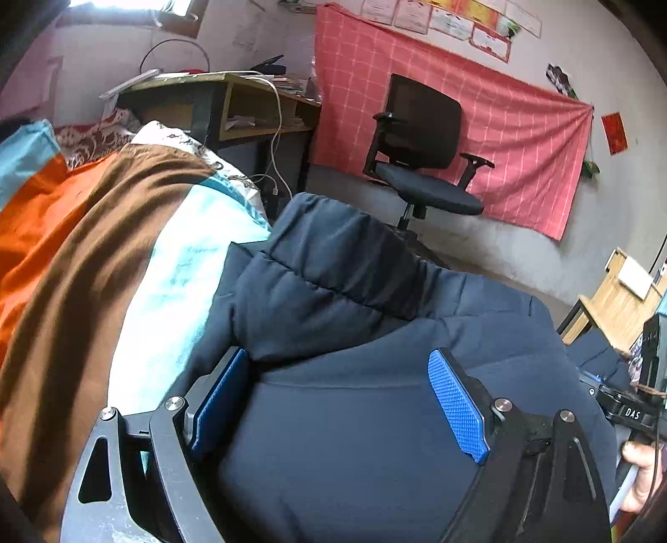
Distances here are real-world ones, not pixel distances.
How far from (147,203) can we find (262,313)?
0.162 m

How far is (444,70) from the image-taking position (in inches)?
40.19

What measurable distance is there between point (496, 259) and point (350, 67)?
1563 mm

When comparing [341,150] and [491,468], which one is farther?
[341,150]

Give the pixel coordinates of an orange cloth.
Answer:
[30, 216]

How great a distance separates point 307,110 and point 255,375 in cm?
120.9

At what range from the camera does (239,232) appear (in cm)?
21.0

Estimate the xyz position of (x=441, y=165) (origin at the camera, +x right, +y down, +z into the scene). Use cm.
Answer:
(58.2, -57.8, 123.2)

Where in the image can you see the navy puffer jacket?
(355, 317)

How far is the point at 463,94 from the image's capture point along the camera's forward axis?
1.074 m

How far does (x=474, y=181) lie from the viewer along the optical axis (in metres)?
1.339

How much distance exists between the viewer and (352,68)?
1.088 meters

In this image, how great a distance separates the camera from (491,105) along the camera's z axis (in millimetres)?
1066

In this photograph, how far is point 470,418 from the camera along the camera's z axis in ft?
0.221

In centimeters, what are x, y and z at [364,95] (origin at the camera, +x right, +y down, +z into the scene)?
(16.7, -96.1, 117.0)

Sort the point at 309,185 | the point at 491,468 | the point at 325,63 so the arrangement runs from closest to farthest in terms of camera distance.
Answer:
the point at 491,468 < the point at 325,63 < the point at 309,185

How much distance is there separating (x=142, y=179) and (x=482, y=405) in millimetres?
315

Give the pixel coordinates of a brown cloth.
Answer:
(82, 249)

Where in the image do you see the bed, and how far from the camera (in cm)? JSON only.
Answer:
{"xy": [178, 267], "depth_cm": 16.2}

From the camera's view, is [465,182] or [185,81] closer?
[185,81]

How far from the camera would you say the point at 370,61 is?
1.055 meters
